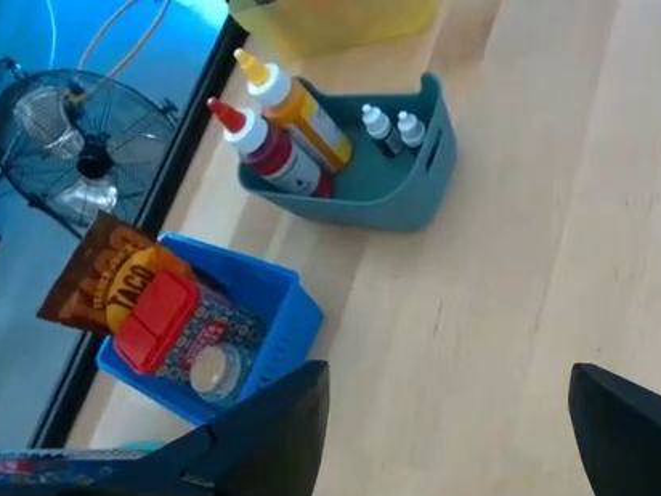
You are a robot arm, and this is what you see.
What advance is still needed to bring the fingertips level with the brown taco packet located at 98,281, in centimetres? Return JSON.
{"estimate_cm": 23}

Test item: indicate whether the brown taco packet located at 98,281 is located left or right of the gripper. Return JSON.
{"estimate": "left"}

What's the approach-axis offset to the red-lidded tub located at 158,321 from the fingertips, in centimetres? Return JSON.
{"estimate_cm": 21}

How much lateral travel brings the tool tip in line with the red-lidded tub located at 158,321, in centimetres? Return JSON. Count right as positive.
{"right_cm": -17}

